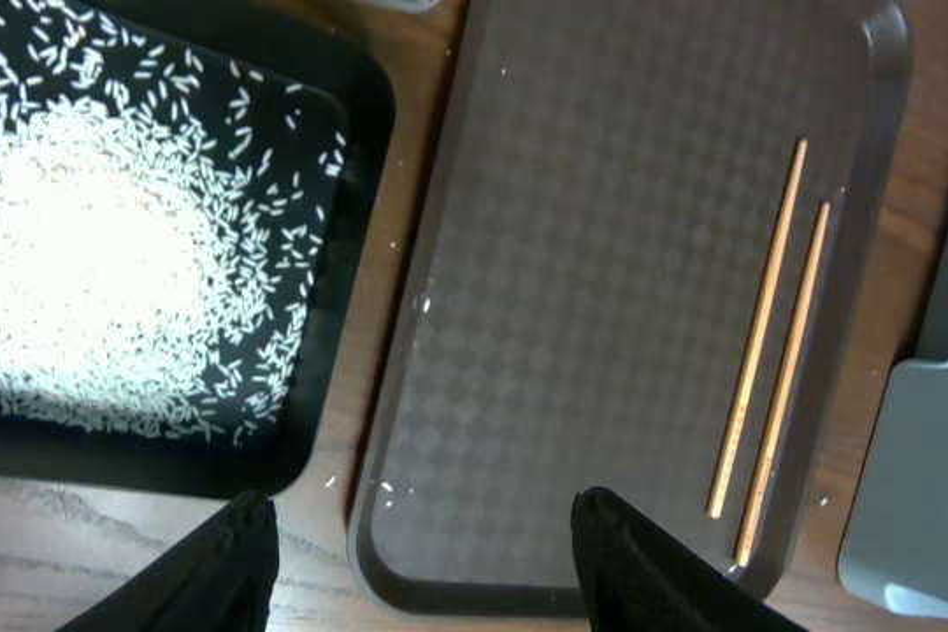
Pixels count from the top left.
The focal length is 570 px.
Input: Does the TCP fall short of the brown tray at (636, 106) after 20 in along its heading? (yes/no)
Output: no
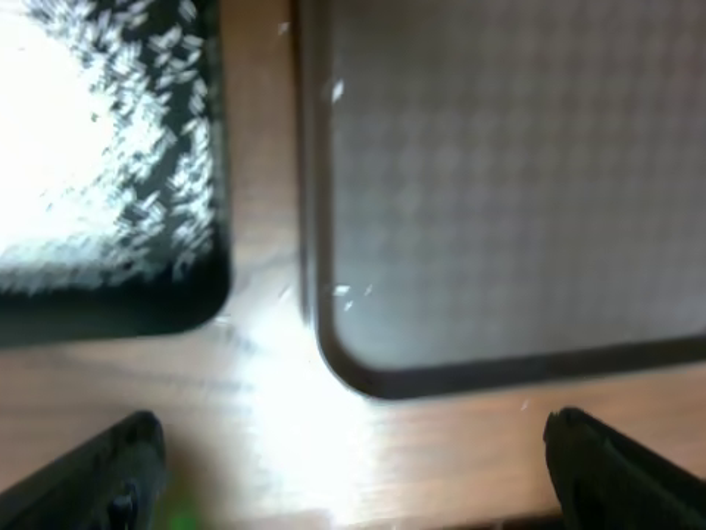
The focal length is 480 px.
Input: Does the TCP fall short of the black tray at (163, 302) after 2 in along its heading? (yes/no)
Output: yes
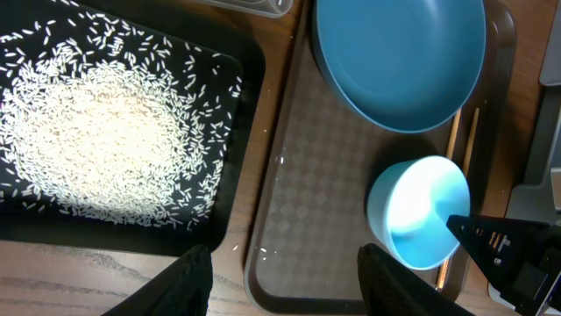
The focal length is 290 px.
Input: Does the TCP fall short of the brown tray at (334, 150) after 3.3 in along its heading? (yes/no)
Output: yes
